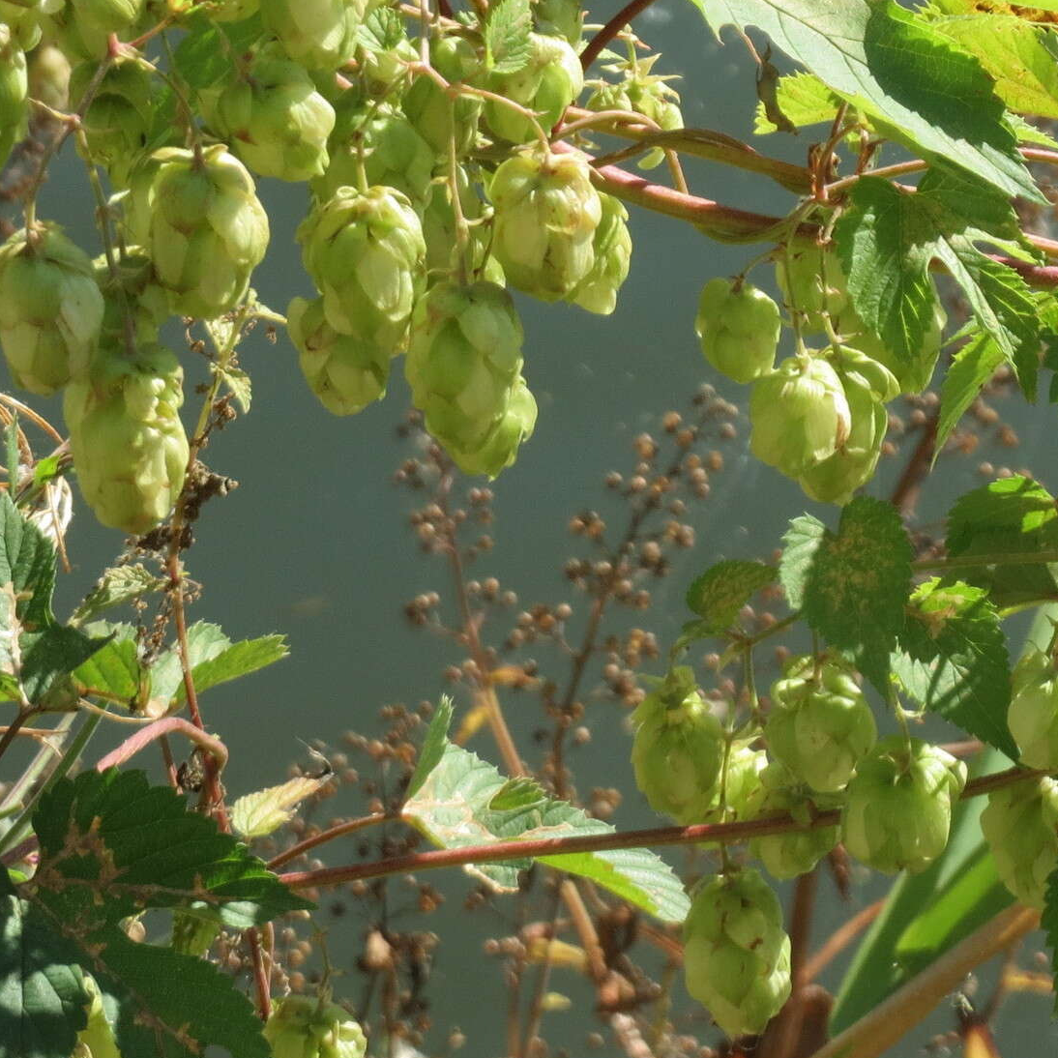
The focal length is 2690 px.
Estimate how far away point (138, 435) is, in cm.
45.8
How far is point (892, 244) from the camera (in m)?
0.52
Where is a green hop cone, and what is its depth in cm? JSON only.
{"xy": [129, 435], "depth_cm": 45.8}
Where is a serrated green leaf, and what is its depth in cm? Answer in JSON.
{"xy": [531, 816], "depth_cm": 64.2}
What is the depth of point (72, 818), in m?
0.57
